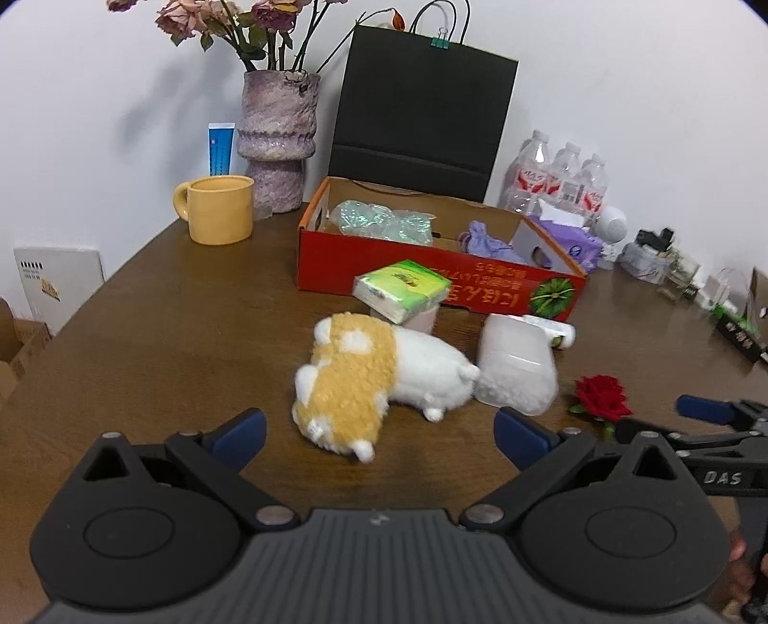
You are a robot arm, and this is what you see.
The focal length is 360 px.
Depth-wise, which is further back, the red rose at (x=602, y=395) or the purple cloth at (x=485, y=245)?
The purple cloth

How wide must the gripper open to fit around the green tissue pack at (x=401, y=288)? A rough figure will do.
About 7 cm

What depth does the camera see the black paper bag at (x=422, y=110) at? A rough figure will do.
About 47 cm

Does the yellow mug at (x=218, y=209) or the yellow-and-white plush toy at (x=364, y=384) sit farther from the camera?
The yellow mug

Give me the depth of the red cardboard box at (x=360, y=254). A rough figure will do.
About 35 cm

Please compute the straight-line distance between the red cardboard box at (x=360, y=254) and the purple cloth at (x=485, y=245). A rough figure will do.
About 25 cm

